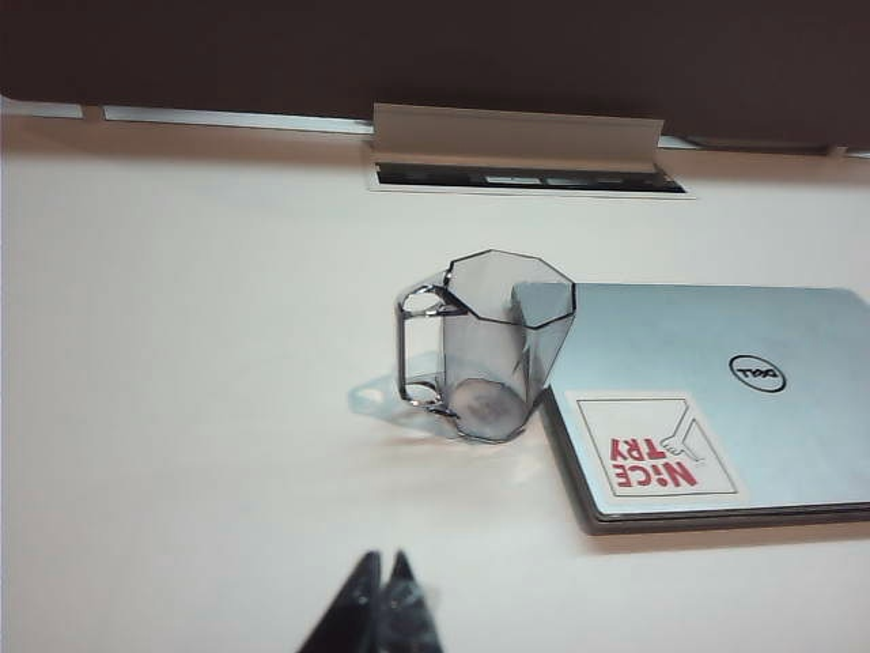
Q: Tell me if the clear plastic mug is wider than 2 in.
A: yes
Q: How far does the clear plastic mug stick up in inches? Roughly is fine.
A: around 4 in
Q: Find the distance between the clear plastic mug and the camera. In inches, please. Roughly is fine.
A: around 15 in
